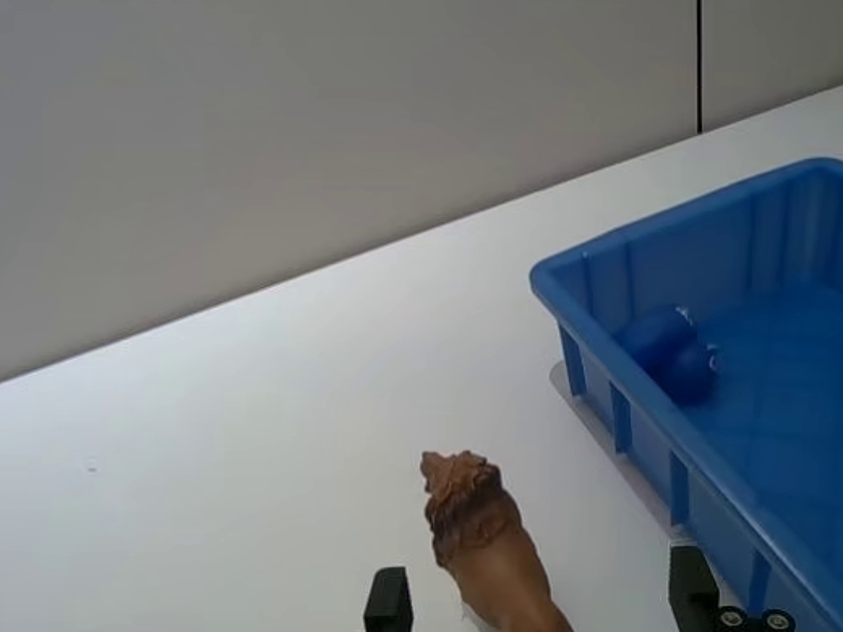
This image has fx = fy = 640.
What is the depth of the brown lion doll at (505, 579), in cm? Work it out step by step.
Real size ≈ 2.8 cm
Opposite edges: (462, 599), (542, 563)
Size in pixels = √((542 − 462)² + (599 − 563)²) = 88 px
Distance = focal length × real size ÷ size in pixels = 640 × 2.8 ÷ 88 = 20.4 cm
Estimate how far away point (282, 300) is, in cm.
45.2
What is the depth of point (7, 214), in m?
0.40
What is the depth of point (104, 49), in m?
0.37
